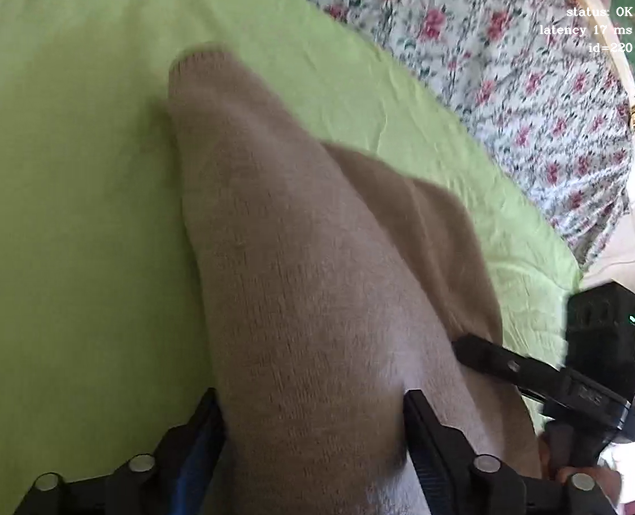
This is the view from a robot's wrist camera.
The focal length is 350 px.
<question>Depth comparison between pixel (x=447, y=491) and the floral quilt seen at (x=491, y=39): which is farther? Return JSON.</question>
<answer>{"result": "floral quilt seen at (x=491, y=39)"}</answer>
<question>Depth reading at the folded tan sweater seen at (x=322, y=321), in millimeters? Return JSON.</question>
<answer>{"result_mm": 103}</answer>
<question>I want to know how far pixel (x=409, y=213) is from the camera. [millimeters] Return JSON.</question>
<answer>{"result_mm": 225}</answer>
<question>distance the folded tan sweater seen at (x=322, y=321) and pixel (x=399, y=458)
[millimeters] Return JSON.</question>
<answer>{"result_mm": 48}</answer>
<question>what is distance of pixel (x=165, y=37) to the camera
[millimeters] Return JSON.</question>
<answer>{"result_mm": 219}</answer>
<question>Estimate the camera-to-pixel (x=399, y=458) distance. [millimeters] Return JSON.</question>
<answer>{"result_mm": 89}</answer>
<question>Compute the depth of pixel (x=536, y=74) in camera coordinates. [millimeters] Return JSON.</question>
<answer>{"result_mm": 475}</answer>
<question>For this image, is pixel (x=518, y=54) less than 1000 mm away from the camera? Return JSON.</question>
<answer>{"result": true}</answer>
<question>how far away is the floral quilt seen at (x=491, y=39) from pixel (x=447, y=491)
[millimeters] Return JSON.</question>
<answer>{"result_mm": 599}</answer>
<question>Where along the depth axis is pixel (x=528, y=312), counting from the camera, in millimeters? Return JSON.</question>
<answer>{"result_mm": 478}</answer>
